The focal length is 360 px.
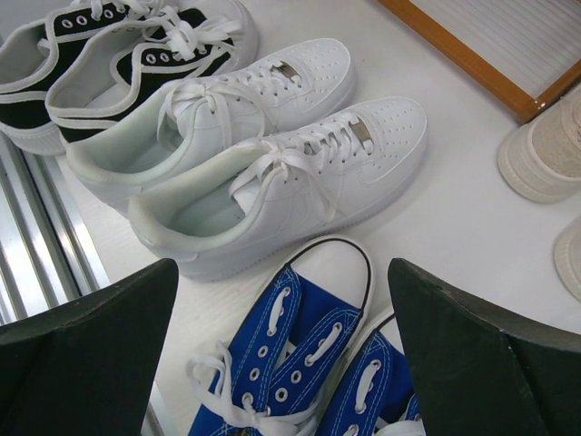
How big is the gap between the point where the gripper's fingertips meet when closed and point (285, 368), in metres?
0.14

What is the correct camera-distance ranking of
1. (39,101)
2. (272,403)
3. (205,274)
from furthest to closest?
1. (39,101)
2. (205,274)
3. (272,403)

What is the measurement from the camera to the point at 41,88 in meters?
0.33

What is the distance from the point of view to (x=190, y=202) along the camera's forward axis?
291 millimetres

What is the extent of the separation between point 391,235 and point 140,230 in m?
0.23

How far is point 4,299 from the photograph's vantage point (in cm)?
33.9

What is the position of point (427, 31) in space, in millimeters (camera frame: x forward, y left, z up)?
(391, -152, 211)

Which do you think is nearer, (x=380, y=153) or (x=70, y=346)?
(x=70, y=346)

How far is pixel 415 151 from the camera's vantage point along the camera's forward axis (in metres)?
0.33

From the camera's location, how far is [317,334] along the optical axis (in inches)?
10.73

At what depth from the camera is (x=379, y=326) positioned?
296mm

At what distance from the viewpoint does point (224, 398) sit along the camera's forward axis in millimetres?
241

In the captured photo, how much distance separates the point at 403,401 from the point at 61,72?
411 millimetres

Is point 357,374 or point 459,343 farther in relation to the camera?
point 357,374

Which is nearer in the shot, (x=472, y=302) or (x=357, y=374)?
(x=472, y=302)

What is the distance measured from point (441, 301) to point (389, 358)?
193 millimetres

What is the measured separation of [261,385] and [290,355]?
2.9 centimetres

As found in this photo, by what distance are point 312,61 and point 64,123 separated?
0.23 meters

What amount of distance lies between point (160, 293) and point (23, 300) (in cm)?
30.1

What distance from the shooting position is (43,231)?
35.9 cm

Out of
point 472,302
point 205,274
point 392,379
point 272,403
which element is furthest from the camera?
point 205,274

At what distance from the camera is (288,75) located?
1.052ft

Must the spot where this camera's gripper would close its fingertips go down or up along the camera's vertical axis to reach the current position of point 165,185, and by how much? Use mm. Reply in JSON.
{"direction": "up", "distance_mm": 47}

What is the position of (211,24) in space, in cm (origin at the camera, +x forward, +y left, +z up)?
(35.6, 7.9, 19.8)

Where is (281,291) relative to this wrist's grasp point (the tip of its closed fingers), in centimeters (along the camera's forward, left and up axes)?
(15.1, 0.4, -3.9)

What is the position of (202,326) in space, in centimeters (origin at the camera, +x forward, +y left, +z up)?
(32.8, 8.1, -9.7)

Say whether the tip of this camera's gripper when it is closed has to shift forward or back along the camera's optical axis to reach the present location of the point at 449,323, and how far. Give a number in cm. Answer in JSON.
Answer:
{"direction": "back", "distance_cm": 5.3}
